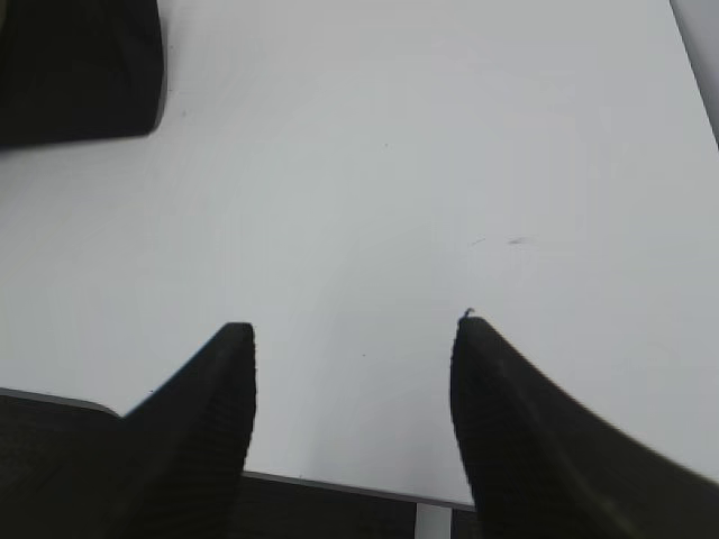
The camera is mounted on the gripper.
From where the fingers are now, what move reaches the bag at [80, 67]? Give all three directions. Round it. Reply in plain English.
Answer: Along the gripper's own axes, the bag at [80, 67] is offset from the fingertips by 0.18 m to the left, 0.03 m up and 0.30 m forward.
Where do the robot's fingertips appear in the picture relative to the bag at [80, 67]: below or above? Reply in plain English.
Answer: In the picture, the robot's fingertips are below the bag at [80, 67].
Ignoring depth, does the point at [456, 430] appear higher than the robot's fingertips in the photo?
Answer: No.
